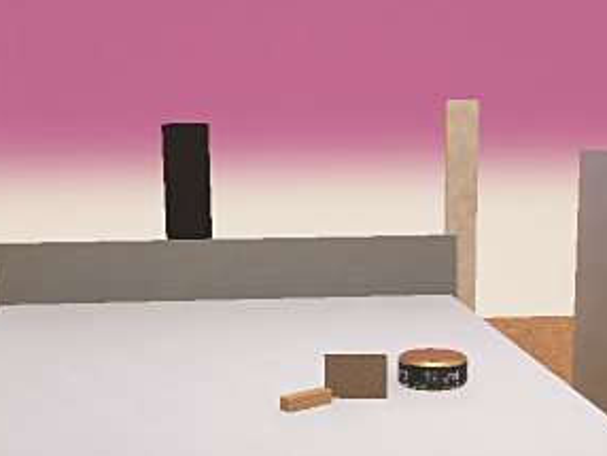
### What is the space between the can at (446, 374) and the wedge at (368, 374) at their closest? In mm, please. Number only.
36

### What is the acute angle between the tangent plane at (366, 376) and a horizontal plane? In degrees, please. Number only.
90

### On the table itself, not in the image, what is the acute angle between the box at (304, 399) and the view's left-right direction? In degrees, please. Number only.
38

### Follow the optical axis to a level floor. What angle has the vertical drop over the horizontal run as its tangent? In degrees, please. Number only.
5

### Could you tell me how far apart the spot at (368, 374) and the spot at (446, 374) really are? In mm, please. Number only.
98

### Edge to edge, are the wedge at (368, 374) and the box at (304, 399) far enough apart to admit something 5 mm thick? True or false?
True.

